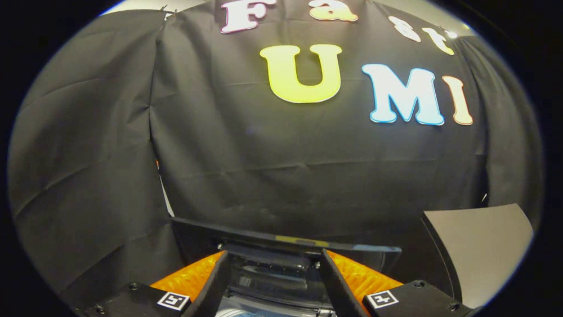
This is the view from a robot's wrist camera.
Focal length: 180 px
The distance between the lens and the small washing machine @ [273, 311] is 267 mm.
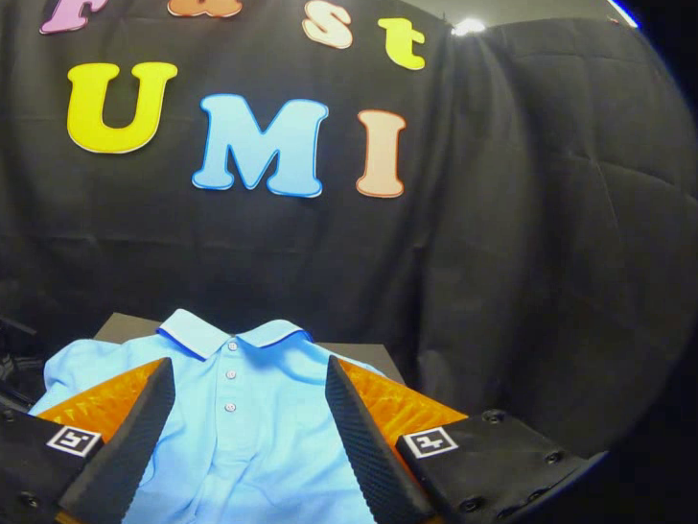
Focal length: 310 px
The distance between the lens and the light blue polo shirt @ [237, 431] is 215 mm.
